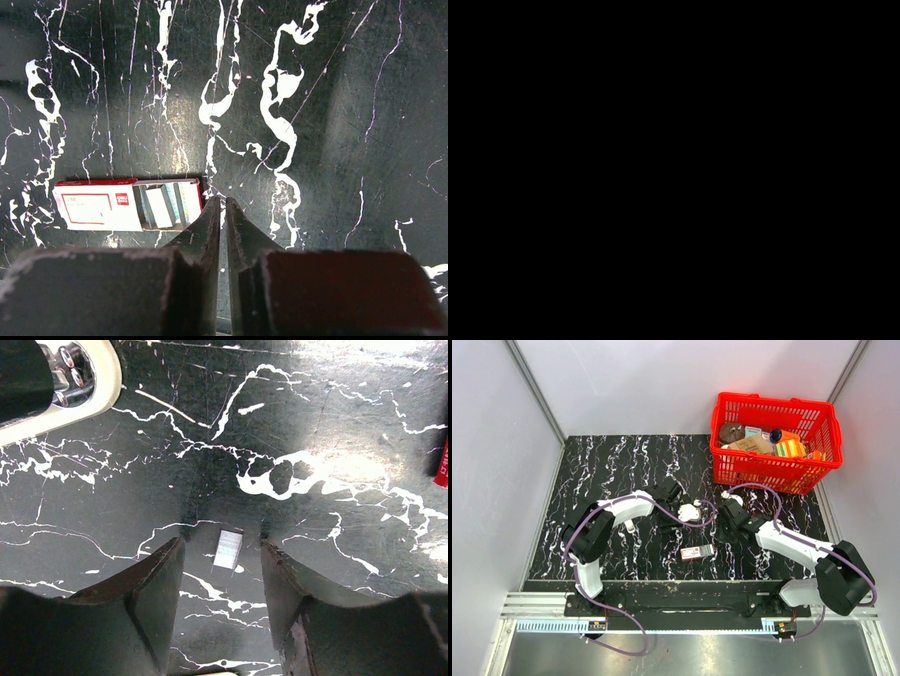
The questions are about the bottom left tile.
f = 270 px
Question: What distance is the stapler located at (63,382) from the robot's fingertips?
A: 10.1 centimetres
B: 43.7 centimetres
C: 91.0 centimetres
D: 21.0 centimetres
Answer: A

